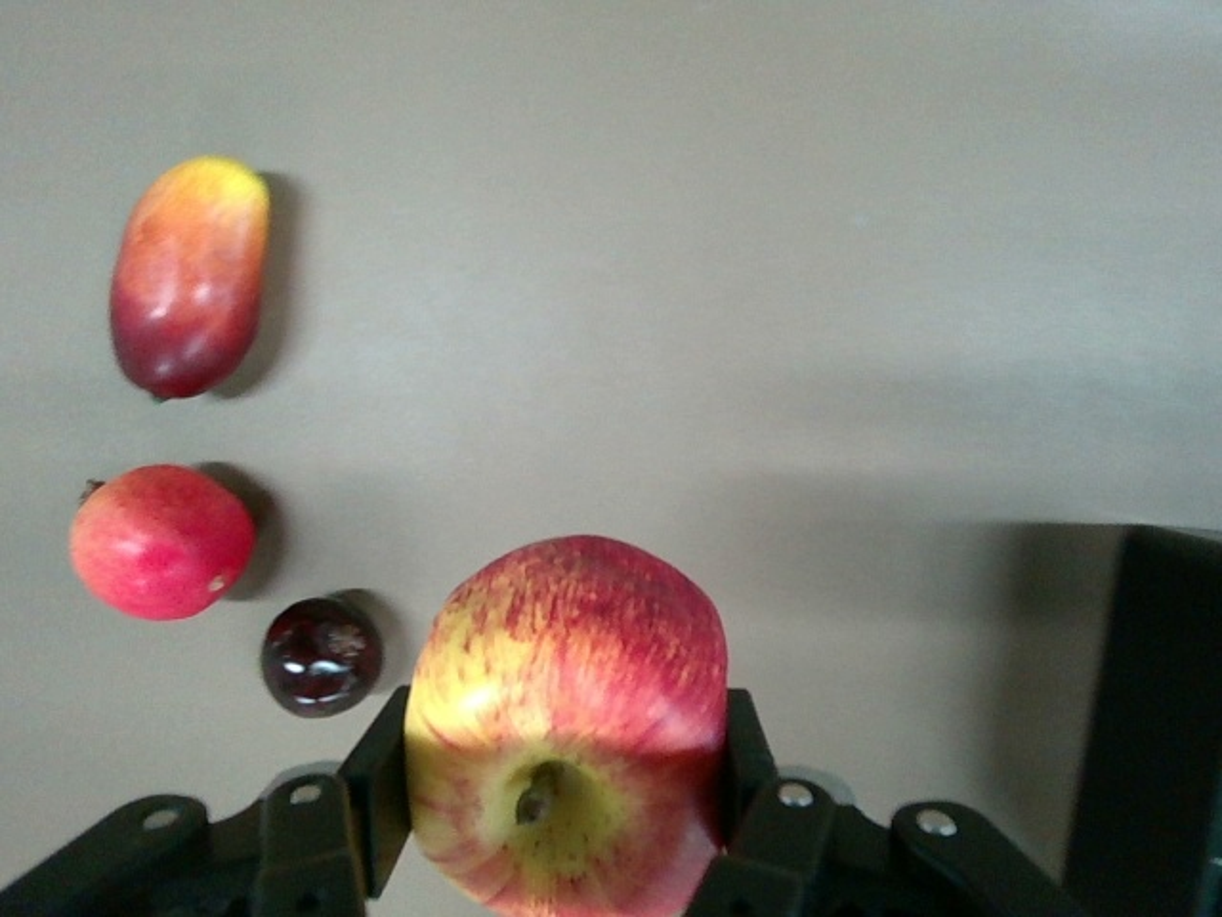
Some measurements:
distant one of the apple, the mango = mango
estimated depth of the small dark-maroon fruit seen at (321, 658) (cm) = 36.7
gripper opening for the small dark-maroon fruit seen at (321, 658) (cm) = 5.8
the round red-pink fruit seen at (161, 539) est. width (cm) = 7.6
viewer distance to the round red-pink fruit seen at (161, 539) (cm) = 35.0
